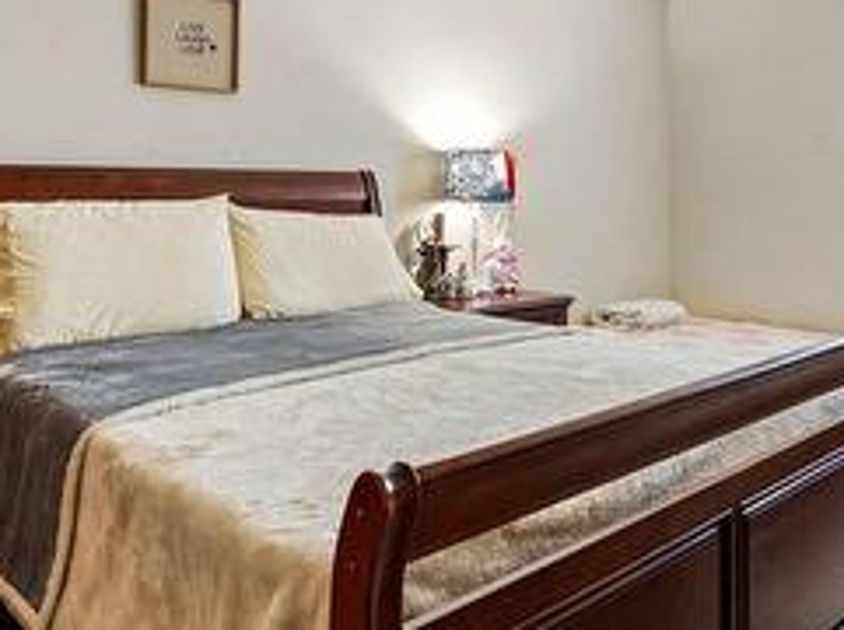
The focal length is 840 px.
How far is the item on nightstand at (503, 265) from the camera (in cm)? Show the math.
Opposite edges: (502, 241), (502, 296)
True size ≈ 26.1 cm
Size in pixels = 296 - 241 = 55 px
Depth = focal length * true size / size in pixels = 840 * 26.1 / 55 = 398.6 cm
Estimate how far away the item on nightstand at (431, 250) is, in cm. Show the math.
Opposite edges: (437, 212), (430, 298)
True size ≈ 39.7 cm
Size in pixels = sqrt((437 - 430)^2 + (298 - 212)^2) = 86 px
Depth = focal length * true size / size in pixels = 840 * 39.7 / 86 = 387.8 cm
